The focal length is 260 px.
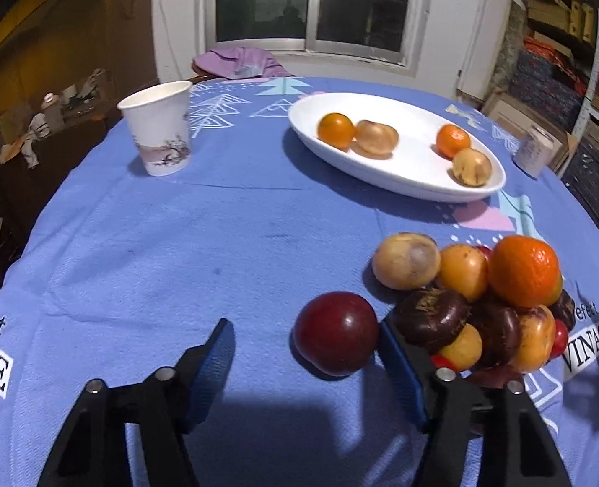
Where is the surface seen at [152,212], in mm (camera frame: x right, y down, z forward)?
(-122, -27, 188)

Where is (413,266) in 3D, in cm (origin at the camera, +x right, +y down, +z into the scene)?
(6.0, 1.1, 12.7)

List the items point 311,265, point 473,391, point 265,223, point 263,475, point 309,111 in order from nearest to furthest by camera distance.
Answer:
1. point 473,391
2. point 263,475
3. point 311,265
4. point 265,223
5. point 309,111

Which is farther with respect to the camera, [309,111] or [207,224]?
[309,111]

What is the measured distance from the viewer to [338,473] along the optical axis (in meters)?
0.08

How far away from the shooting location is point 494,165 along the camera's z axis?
9.12 inches

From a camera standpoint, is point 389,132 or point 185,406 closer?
point 185,406

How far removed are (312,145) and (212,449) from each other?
22.3 centimetres

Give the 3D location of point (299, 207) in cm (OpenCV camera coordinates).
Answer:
(0.0, -2.8, 20.0)

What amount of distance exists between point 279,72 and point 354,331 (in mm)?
1032

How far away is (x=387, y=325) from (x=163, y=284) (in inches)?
5.17

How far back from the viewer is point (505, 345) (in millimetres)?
94

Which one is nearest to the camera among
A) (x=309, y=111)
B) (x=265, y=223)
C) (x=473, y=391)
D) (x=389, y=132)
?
(x=473, y=391)

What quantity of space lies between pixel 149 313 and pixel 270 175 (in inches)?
6.13

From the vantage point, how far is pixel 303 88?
43.9 centimetres

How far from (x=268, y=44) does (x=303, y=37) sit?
7.68 inches

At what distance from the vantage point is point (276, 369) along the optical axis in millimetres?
117

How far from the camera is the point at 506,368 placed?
85 mm

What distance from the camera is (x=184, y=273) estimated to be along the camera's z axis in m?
0.15

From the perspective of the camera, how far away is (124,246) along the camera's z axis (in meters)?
0.16

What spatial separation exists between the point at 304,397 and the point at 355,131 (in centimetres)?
23.1

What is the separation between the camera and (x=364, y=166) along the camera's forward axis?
7.14 inches

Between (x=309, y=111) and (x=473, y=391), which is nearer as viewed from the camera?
(x=473, y=391)
